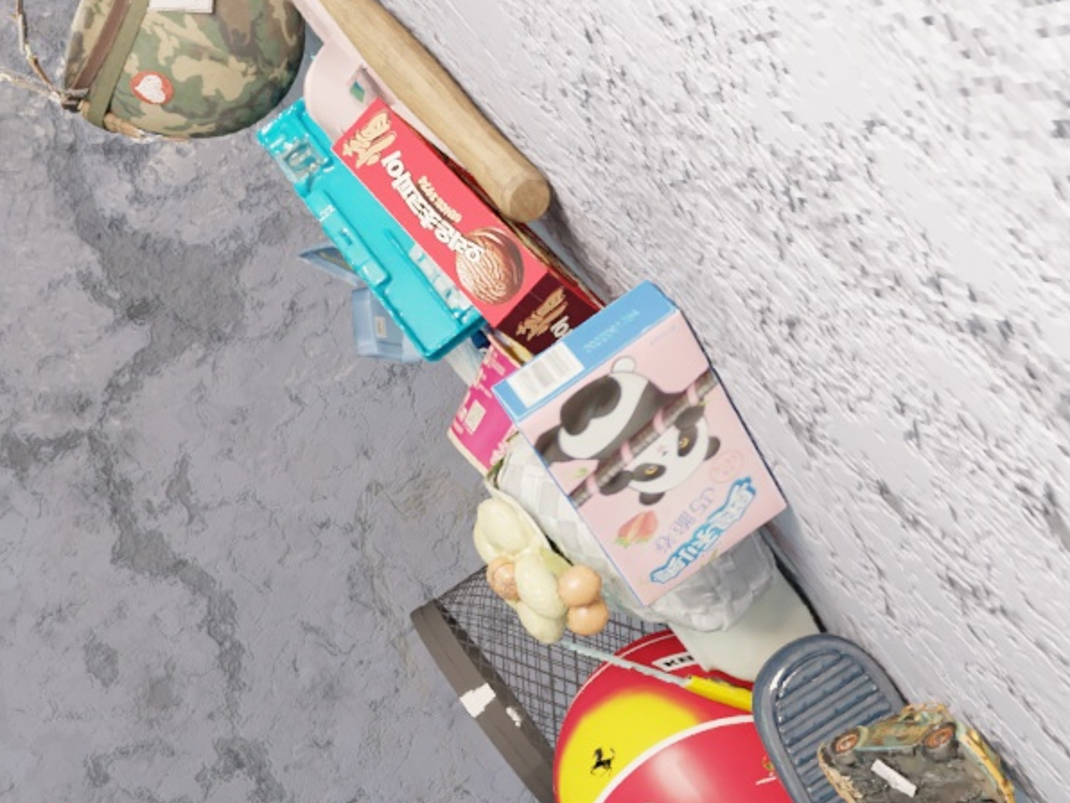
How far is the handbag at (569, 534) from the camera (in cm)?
93.3
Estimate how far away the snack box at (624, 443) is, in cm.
76.4
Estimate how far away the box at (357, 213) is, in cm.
119.0
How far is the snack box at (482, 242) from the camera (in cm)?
84.6
